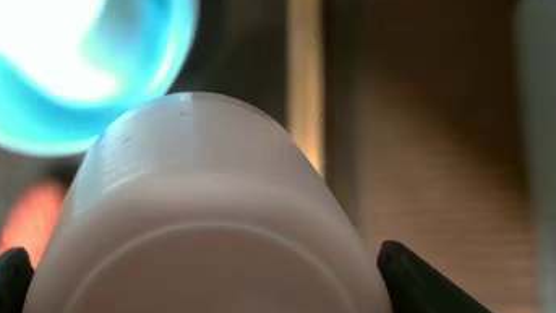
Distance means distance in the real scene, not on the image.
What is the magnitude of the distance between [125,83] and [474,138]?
170 mm

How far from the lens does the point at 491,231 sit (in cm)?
27.2

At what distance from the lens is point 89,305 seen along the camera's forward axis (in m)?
0.073

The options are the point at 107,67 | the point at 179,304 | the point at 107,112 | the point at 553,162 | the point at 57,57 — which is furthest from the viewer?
the point at 553,162

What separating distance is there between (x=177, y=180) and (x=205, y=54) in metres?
0.199

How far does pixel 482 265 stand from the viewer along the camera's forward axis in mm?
271

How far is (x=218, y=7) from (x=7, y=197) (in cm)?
14.7

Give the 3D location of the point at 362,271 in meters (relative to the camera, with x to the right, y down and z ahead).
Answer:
(0.012, 0.017, 0.082)

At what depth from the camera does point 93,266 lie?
0.073 meters

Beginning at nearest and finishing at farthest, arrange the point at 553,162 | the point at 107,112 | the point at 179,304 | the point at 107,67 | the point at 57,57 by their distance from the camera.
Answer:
the point at 179,304 → the point at 57,57 → the point at 107,67 → the point at 107,112 → the point at 553,162

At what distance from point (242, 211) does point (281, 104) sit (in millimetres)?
195

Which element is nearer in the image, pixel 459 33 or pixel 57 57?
pixel 57 57

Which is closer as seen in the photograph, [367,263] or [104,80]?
[367,263]

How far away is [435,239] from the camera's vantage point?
27.0 centimetres

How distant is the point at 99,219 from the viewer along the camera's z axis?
7.4cm

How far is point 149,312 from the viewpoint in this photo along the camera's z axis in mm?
75

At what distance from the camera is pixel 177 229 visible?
0.241 ft

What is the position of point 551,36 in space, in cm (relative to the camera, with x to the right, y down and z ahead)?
(12.2, -5.5, 25.5)

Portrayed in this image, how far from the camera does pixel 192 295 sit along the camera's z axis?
2.96 inches

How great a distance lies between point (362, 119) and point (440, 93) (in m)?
0.040

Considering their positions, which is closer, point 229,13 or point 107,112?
point 107,112

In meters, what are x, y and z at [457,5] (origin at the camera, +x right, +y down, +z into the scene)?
(0.089, -0.077, 0.277)

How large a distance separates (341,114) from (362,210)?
47 millimetres
